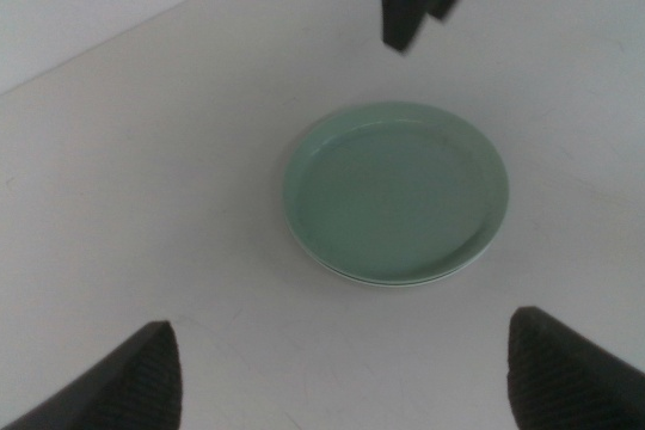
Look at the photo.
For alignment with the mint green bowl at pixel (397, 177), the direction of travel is right.
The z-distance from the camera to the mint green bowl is nineteen inches.
